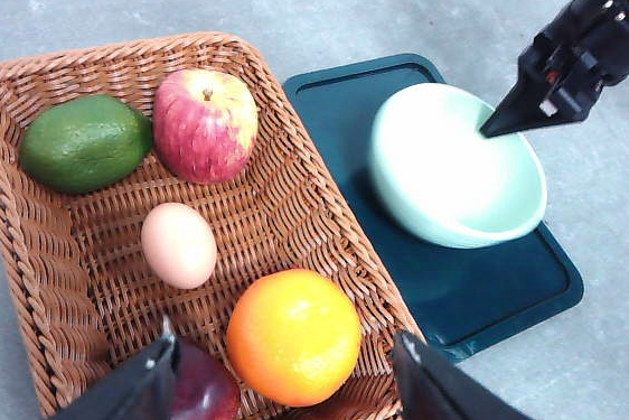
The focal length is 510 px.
Input: Could you tell me how long the green fruit is in the real world? Report lengths in cm.
Output: 8.4
Input: Tell me the width of the apple at (205, 108) in the real world. Report lengths in cm.
Output: 6.7
Input: Confirm or deny: the egg is wider than 1.9 centimeters. (yes/no)
Output: yes
Input: What's the minimum gripper opening that fits around the green fruit? Report lengths in cm.
Output: 5.5
Input: What is the depth value of the apple at (205, 108)? Report lengths in cm.
Output: 32.1
Input: Between the egg at (178, 238) and the green fruit at (88, 141), what's the distance? Report lengths in cm.
Output: 8.3
